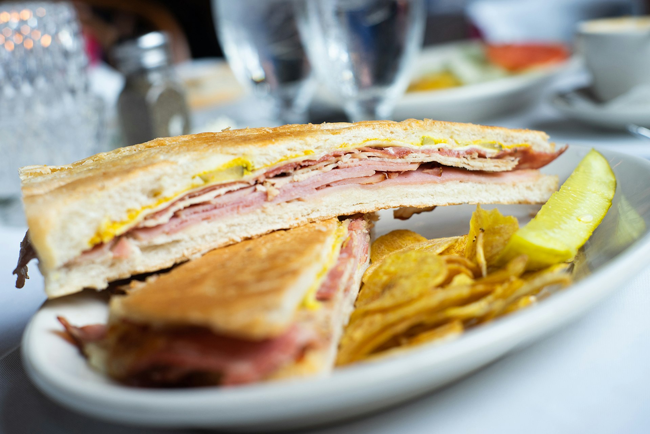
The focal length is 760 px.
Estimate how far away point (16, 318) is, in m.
0.261
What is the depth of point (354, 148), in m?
0.283
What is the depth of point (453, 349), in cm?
17.6
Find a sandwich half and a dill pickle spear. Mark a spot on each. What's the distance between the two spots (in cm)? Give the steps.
Sandwich half: at (260, 190), depth ~ 27.1 cm
Dill pickle spear: at (566, 215), depth ~ 24.6 cm
Offset across the image ~ 10.1 cm
Depth offset = 27.1 - 24.6 = 2.5 cm
Distance = sqrt(offset across the image**2 + depth offset**2) = sqrt(10.1**2 + 2.5**2) = 10.4 cm
